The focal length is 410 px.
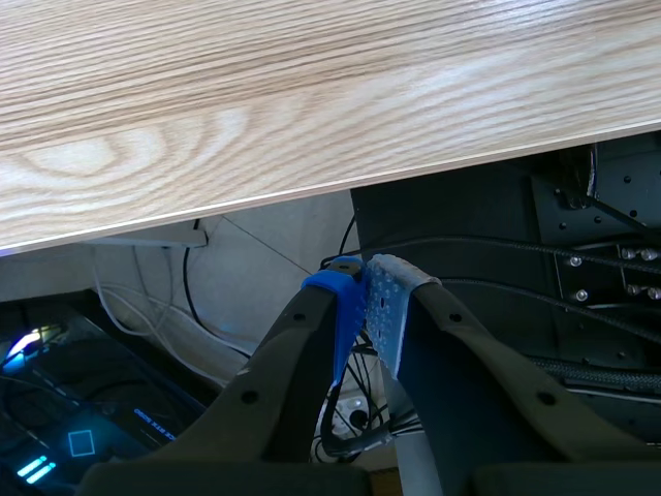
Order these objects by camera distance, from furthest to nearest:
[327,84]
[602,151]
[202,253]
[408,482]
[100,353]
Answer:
[202,253] → [100,353] → [408,482] → [602,151] → [327,84]

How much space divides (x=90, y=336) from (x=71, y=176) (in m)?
0.807

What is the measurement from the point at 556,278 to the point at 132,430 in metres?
0.747

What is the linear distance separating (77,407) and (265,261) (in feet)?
1.487

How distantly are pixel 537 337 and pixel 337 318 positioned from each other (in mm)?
328

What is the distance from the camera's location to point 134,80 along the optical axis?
15.0 centimetres

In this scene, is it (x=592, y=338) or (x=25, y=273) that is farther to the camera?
(x=25, y=273)

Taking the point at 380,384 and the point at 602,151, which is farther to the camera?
the point at 380,384

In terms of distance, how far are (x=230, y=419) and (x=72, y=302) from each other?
3.121 ft

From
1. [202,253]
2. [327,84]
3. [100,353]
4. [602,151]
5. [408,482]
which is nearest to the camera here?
[327,84]

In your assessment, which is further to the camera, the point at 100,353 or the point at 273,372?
the point at 100,353

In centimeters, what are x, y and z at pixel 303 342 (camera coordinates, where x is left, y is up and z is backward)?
(0.6, -1.7, -8.1)

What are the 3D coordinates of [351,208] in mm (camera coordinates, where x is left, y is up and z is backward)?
(-41, 107, -899)

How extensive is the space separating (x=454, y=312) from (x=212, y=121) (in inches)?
4.37

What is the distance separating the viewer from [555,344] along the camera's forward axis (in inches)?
14.43

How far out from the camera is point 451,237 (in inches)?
14.18

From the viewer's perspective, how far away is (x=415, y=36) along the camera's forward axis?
0.143 metres

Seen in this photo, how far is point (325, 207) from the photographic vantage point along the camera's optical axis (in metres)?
0.905

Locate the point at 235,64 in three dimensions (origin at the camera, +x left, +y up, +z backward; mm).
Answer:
(35, 70, -148)

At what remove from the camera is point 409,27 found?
14.3 cm

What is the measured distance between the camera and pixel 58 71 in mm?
152

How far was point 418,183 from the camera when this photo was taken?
37.3 cm

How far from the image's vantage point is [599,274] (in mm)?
348
